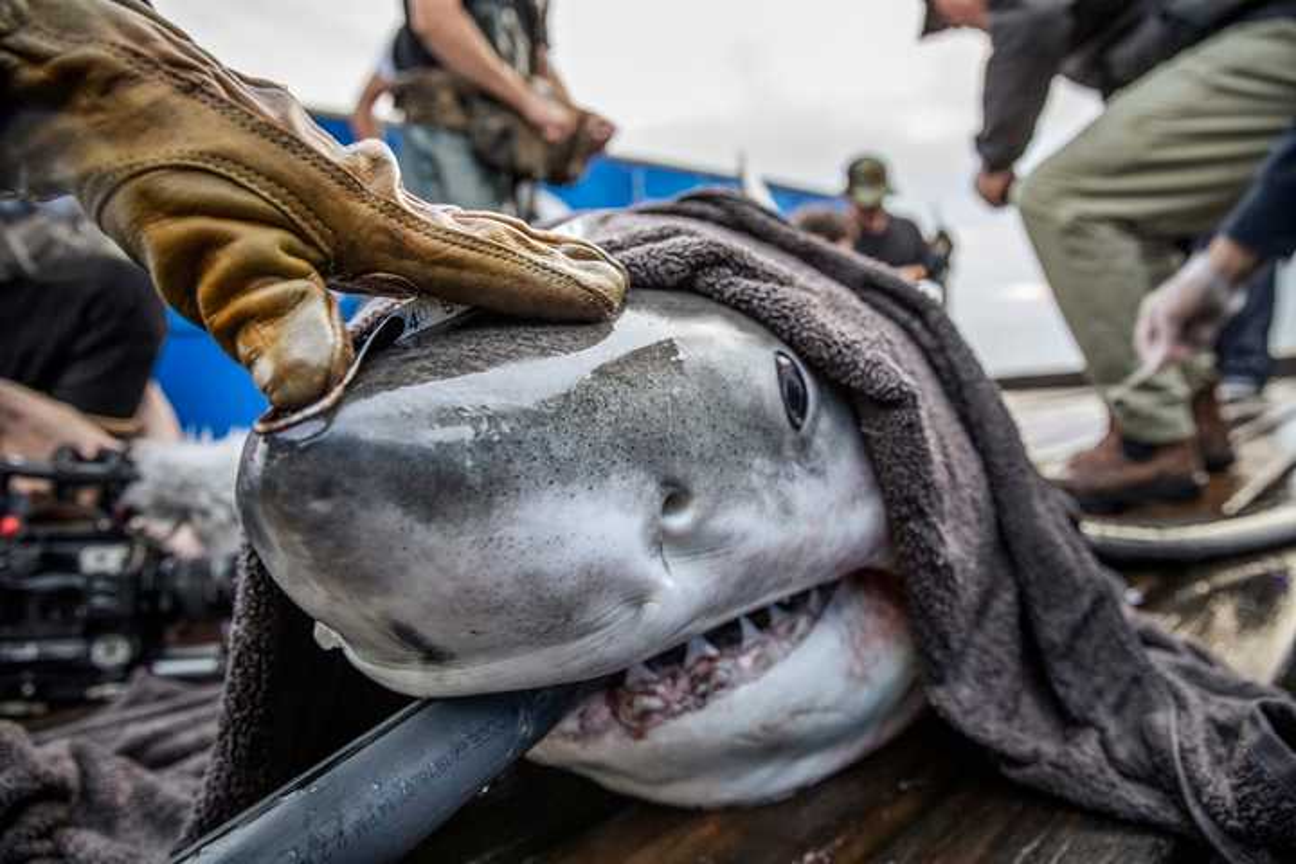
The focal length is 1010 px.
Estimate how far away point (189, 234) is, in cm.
55.3
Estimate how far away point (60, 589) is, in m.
1.18
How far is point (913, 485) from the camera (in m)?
0.84
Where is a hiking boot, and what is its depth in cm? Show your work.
Location: (1131, 474)
Opposite edges: (1053, 481), (1201, 468)
Span in pixels = sqrt((1201 - 1053)**2 + (481 - 468)**2) = 149 px
Real span ~ 28.0 cm
Depth = focal length * real span / span in pixels = 1010 * 28.0 / 149 = 189.8 cm
